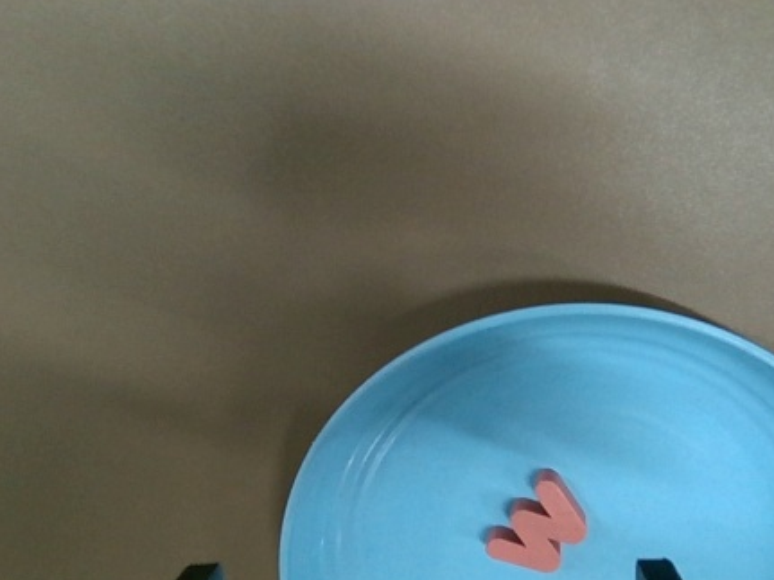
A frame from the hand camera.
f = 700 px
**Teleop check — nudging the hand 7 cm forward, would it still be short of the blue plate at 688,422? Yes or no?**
No.

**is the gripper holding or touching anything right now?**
it doesn't look like it's holding anything, though only the dark tips of its fingers are in view.

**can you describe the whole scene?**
a round blue plate sits on a plain brown surface, partly cut off at the lower right of the view. a small reddish-pink piece shaped like a w or m lies on it. two dark tips, likely the gripper's fingers, poke in at the bottom edge, and soft shadows fall across the surface.

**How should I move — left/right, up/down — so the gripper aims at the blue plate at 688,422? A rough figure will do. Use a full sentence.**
Depth aside, aligning with the blue plate at 688,422 needs a move of 8 cm to the right and 2 cm up.

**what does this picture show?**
a blue plate with a reddish-pink zigzag piece, shaped like a letter w or m, sits on a plain brown surface.

